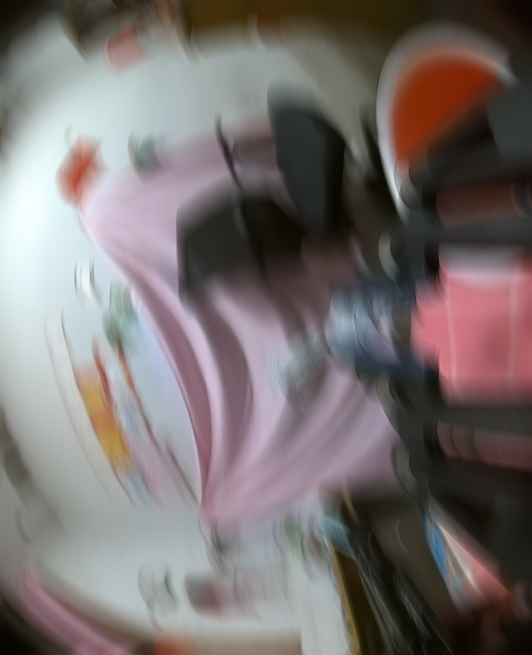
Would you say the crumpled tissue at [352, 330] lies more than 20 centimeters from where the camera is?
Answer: No.
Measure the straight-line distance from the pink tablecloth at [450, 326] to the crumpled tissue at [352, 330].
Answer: Close to 22.2 centimeters.
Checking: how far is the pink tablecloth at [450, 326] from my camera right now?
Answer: Approximately 24.8 centimeters.
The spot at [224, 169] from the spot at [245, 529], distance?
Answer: About 194.7 centimeters, straight-line.
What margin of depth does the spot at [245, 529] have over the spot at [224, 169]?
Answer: That's about 20.9 centimeters.
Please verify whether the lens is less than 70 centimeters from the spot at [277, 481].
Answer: No.
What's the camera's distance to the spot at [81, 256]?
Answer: The depth is 103.8 centimeters.
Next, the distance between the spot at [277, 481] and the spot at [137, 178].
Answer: My estimate is 161.2 centimeters.
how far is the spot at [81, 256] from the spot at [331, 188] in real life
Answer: The distance is about 130.9 centimeters.
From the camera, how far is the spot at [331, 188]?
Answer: Roughly 49.0 centimeters from the viewpoint.
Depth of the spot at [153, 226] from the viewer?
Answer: The camera is 100.1 centimeters from the spot at [153, 226].
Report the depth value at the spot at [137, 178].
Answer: Somewhere near 93.6 centimeters.
